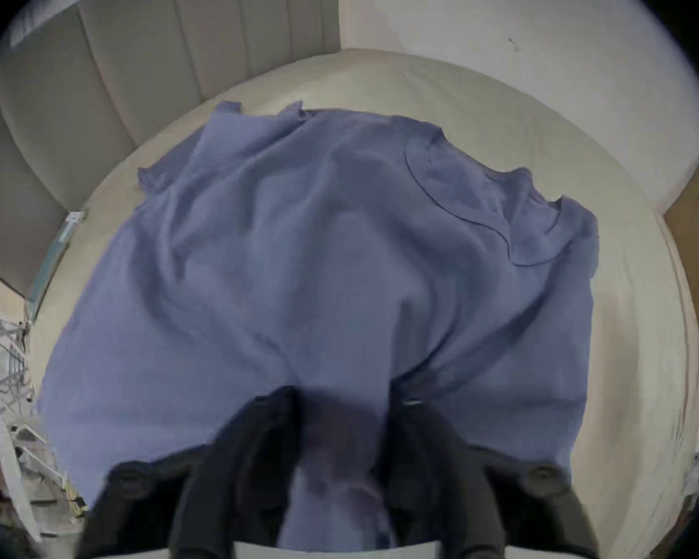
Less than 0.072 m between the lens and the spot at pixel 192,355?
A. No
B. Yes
A. No
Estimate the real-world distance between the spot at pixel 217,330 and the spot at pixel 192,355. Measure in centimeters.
2.7 cm
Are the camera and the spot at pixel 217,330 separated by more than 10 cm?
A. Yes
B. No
A. Yes
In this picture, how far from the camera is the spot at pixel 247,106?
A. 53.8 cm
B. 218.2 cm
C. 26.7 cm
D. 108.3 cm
C. 26.7 cm
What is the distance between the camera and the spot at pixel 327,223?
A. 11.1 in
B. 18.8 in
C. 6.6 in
C. 6.6 in
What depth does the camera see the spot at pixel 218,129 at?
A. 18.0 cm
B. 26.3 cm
A. 18.0 cm
